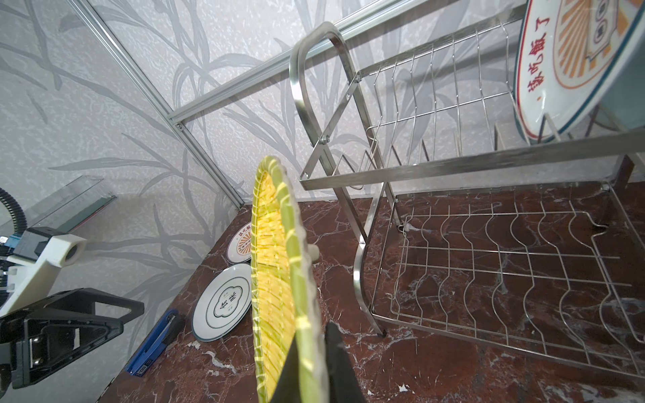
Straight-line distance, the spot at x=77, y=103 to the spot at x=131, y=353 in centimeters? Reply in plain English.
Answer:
I get 70.5 cm.
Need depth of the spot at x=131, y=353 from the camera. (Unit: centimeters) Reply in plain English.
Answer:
70.3 cm from the camera.
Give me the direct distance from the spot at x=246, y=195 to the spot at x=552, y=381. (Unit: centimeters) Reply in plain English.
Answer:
Around 94.5 cm, point to point.
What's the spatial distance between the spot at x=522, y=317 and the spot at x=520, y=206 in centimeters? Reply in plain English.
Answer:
Somewhere around 21.4 cm.
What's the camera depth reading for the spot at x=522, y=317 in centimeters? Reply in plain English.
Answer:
Close to 33.2 cm.
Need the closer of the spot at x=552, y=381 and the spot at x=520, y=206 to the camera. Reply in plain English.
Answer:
The spot at x=552, y=381, by the look of it.
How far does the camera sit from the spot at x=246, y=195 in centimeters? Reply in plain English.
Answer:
About 98.1 cm from the camera.
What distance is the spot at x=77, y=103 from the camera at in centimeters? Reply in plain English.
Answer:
62.1 cm.
